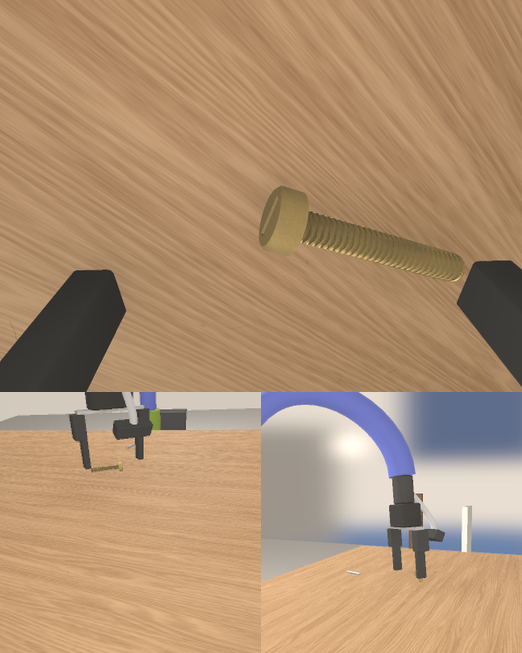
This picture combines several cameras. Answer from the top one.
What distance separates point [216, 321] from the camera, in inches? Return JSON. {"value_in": 4.3}
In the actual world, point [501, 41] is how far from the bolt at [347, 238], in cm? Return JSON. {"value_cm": 6.6}
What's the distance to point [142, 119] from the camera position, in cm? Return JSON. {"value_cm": 7.5}
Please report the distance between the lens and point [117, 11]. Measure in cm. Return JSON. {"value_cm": 6.5}
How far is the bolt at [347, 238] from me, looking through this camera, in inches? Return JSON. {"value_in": 3.2}
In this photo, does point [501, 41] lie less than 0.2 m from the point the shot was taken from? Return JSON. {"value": true}
